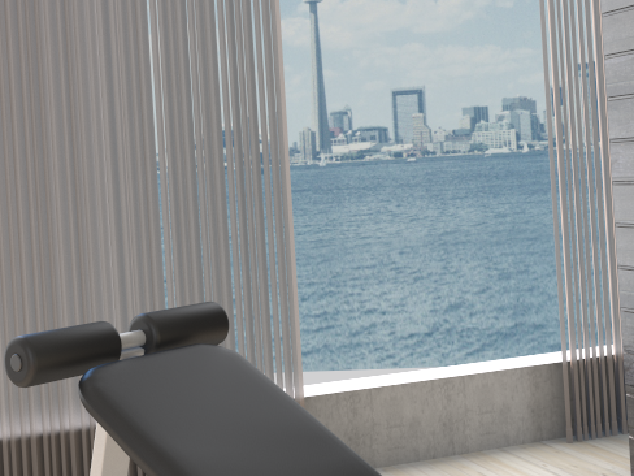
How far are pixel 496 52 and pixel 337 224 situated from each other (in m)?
6.72

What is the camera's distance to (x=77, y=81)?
3.38 meters

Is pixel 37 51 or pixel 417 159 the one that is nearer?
pixel 37 51

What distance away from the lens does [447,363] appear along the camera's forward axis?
108ft

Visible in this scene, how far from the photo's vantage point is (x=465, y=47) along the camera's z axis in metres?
32.3

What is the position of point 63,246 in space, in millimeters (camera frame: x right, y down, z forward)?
(-733, 22, 3378)

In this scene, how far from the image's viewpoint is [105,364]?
191 centimetres

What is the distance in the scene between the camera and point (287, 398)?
78.6 inches

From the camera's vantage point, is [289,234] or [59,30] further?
[289,234]

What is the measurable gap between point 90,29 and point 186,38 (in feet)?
0.96

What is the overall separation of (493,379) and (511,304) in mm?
29050

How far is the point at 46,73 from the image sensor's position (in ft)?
11.1

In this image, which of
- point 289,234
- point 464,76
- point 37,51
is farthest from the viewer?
point 464,76

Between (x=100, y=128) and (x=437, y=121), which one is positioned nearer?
(x=100, y=128)

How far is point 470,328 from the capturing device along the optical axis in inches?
1291

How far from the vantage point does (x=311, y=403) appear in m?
3.72

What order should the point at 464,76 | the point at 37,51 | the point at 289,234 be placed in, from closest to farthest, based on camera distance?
the point at 37,51 < the point at 289,234 < the point at 464,76

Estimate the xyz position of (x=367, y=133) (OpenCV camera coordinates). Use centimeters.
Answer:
(144, -301, 3302)

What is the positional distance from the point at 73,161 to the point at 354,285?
3011 cm

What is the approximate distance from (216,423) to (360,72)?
31497 millimetres

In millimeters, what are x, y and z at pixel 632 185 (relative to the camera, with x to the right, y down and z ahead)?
(919, -153, 3321)

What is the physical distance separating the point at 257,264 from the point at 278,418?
1655 millimetres

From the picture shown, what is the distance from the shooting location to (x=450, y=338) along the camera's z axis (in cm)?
3294
